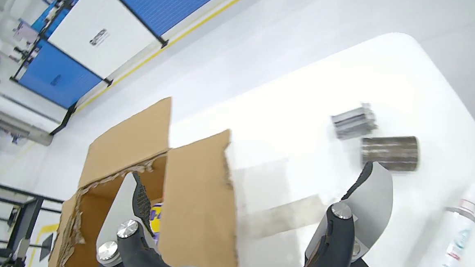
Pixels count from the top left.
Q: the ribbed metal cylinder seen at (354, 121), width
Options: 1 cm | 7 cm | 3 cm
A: 7 cm
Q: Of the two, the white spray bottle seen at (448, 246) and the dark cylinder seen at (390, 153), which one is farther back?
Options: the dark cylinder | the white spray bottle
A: the dark cylinder
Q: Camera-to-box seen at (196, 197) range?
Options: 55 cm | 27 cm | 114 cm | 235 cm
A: 27 cm
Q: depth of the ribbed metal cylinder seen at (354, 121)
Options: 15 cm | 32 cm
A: 32 cm
